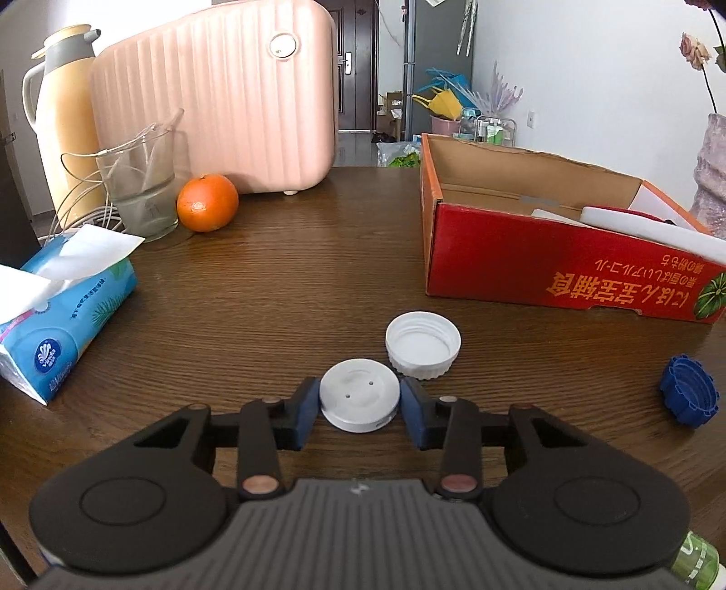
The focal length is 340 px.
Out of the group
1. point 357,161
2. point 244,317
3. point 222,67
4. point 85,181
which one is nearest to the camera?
point 244,317

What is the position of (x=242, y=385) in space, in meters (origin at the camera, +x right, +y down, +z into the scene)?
(-0.064, 0.045, 0.172)

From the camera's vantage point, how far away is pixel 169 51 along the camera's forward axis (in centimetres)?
23.6

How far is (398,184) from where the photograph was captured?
0.400 m

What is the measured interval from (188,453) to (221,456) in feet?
0.263

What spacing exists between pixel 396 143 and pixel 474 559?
2798 millimetres

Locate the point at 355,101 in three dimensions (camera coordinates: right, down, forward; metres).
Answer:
(-0.078, -2.632, 3.889)

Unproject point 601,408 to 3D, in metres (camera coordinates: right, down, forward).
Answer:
(0.138, 0.061, 0.153)

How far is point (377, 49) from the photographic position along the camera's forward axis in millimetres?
3423

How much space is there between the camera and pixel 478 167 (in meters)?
0.370

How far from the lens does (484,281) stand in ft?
0.704

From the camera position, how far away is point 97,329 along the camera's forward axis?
0.192 meters

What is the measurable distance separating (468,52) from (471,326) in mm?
2913

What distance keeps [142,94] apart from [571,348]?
46.3 centimetres

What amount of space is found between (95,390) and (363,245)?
0.769 ft

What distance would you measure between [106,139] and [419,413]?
437 millimetres

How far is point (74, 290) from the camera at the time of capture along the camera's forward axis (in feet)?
0.554

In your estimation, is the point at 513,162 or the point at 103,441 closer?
the point at 103,441

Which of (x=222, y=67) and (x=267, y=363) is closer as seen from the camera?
(x=267, y=363)

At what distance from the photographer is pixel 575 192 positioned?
36.2 cm

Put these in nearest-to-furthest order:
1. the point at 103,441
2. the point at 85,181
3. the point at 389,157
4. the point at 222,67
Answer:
the point at 103,441
the point at 222,67
the point at 85,181
the point at 389,157

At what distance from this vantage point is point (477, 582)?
0.034 m
